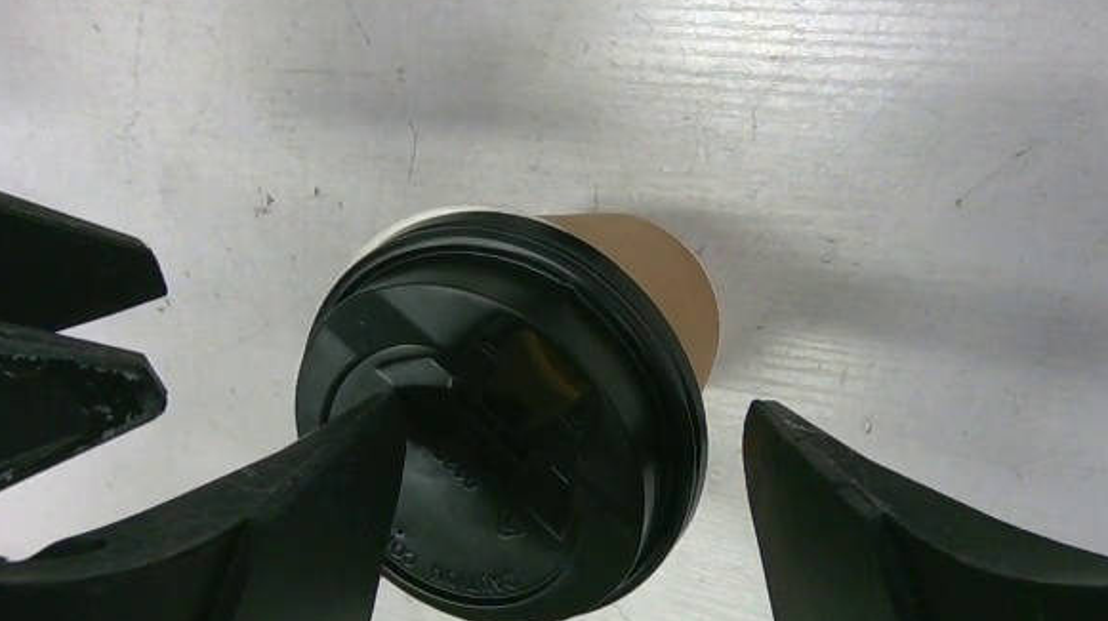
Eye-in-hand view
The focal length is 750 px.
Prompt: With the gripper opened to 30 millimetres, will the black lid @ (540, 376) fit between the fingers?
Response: No.

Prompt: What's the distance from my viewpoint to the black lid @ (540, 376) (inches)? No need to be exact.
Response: 5

